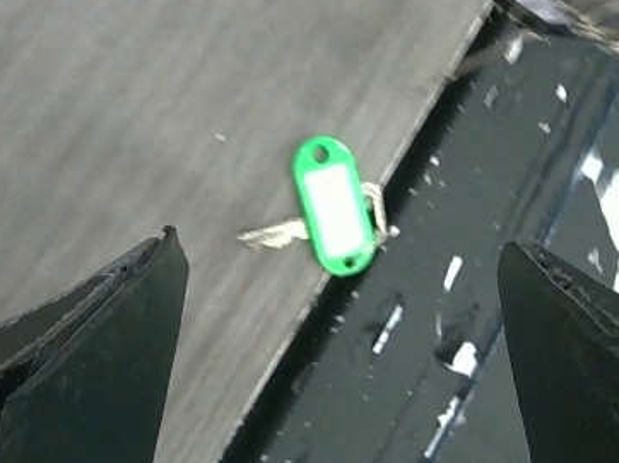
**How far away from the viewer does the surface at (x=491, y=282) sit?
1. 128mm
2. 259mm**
2. 259mm

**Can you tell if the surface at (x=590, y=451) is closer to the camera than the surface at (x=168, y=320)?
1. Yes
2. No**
1. Yes

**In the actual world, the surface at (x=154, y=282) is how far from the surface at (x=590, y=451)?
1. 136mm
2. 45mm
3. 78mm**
3. 78mm

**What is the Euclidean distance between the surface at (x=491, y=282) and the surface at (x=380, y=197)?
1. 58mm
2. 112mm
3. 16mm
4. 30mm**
1. 58mm

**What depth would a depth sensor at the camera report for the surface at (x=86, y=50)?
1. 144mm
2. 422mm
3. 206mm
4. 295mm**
3. 206mm

